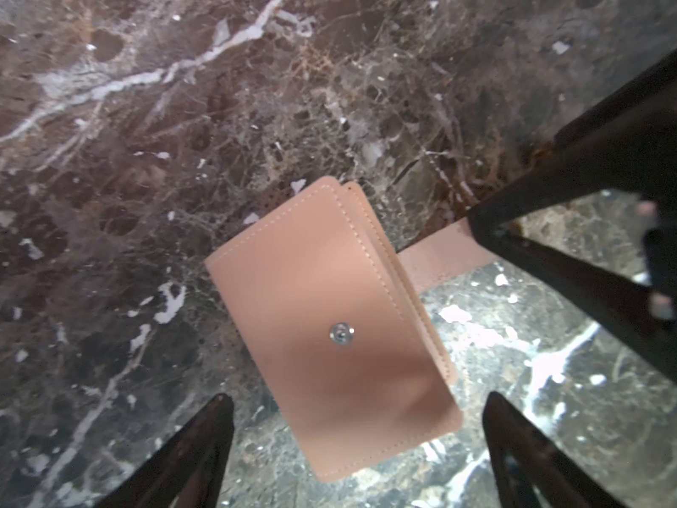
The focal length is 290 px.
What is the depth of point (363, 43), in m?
0.146
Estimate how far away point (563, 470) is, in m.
0.062
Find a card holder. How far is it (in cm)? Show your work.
Position in the image: (308, 274)
Edge pixels: (274, 210), (400, 452)
Apparent size = √((400 - 274)² + (452 - 210)²) = 273 px
True size ≈ 10.2 cm
Depth = focal length · true size / apparent size = 290 · 10.2 / 273 = 10.8 cm
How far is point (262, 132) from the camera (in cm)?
14.5
